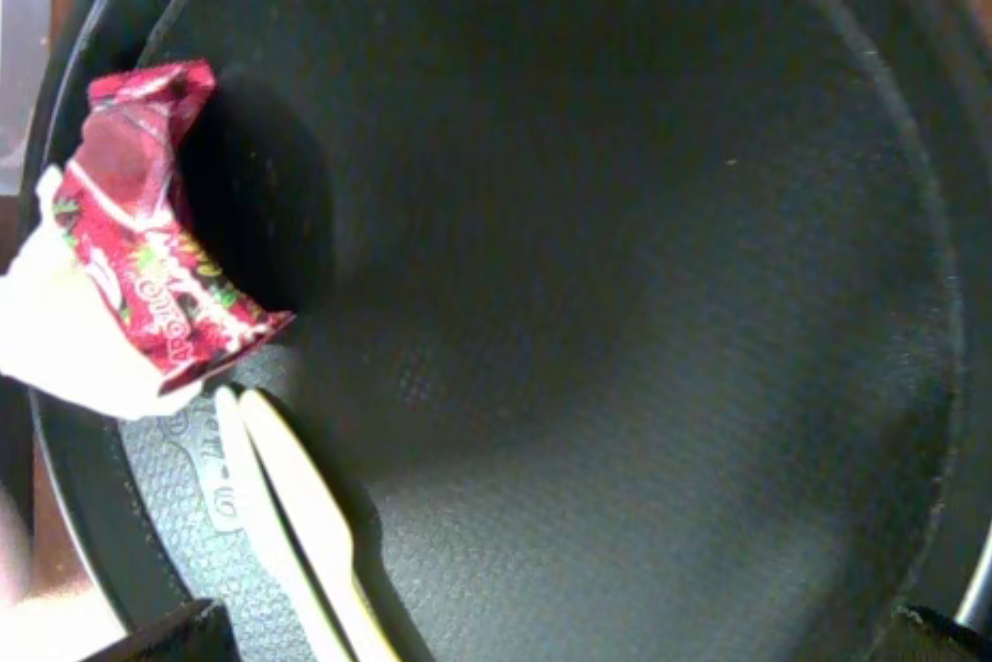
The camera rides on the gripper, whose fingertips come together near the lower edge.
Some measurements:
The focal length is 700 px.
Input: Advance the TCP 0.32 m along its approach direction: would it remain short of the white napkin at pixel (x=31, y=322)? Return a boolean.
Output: False
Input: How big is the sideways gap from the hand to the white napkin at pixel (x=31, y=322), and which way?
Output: Left by 19.5 cm.
